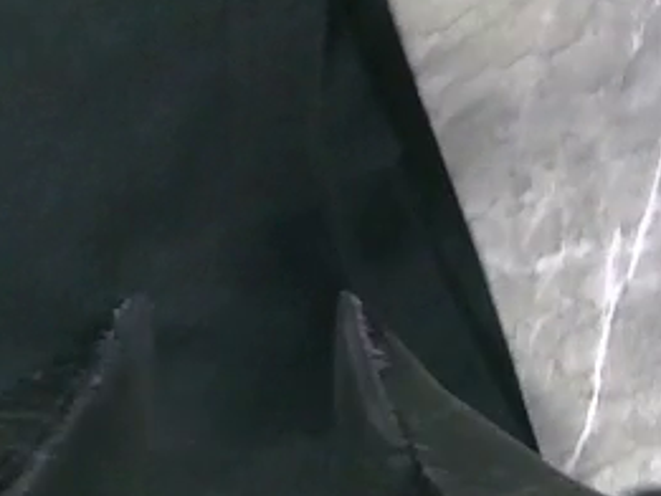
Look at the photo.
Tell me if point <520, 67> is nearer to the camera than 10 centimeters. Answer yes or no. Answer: no
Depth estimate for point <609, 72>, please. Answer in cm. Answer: approx. 21.5 centimeters
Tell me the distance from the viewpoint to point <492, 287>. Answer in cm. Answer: approx. 22.8 centimeters
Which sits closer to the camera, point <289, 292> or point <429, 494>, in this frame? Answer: point <429, 494>
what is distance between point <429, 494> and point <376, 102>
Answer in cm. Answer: approx. 14.2 centimeters
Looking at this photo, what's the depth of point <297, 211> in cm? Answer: approx. 21.7 centimeters
